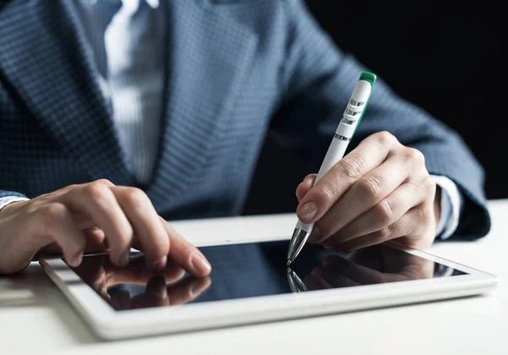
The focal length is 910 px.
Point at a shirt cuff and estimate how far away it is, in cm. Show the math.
Pixel: (448, 206)
Edge pixels: (447, 177), (449, 237)
Apparent size = √((449 − 447)² + (237 − 177)²) = 60 px
Real size ≈ 4.9 cm
Depth = focal length × real size ÷ apparent size = 910 × 4.9 ÷ 60 = 74.3 cm
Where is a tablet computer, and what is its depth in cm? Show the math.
Pixel: (253, 285)
Edge pixels: (67, 295), (490, 275)
Apparent size = √((490 − 67)² + (295 − 275)²) = 423 px
Real size ≈ 24.1 cm
Depth = focal length × real size ÷ apparent size = 910 × 24.1 ÷ 423 = 51.8 cm
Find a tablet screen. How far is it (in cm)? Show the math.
Pixel: (253, 275)
Edge pixels: (87, 281), (460, 271)
Apparent size = √((460 − 87)² + (281 − 271)²) = 373 px
Real size ≈ 22.1 cm
Depth = focal length × real size ÷ apparent size = 910 × 22.1 ÷ 373 = 53.9 cm
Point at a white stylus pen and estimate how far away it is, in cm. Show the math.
Pixel: (336, 150)
Edge pixels: (287, 263), (370, 73)
Apparent size = √((370 − 287)² + (263 − 73)²) = 207 px
Real size ≈ 13.9 cm
Depth = focal length × real size ÷ apparent size = 910 × 13.9 ÷ 207 = 61.1 cm
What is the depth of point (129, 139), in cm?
88.8
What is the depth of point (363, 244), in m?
0.633
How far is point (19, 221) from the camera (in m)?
0.548
